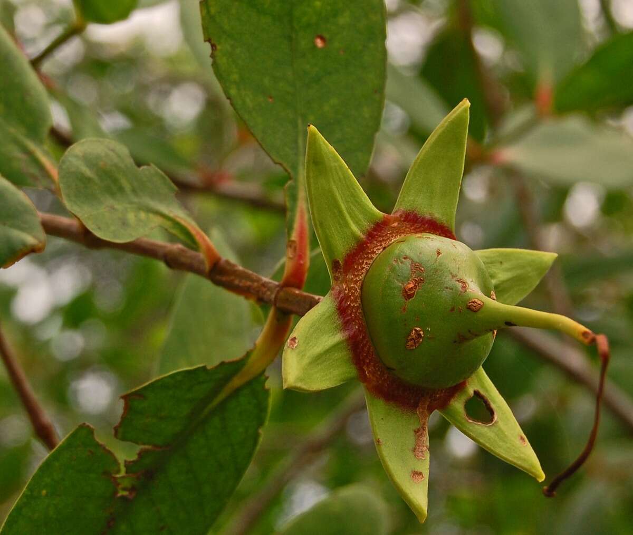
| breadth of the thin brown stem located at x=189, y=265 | 0.4 cm |
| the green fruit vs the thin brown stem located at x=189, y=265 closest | the green fruit |
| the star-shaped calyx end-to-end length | 6.3 cm |
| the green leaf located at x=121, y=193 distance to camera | 20.5 cm |
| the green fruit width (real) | 2.4 cm |
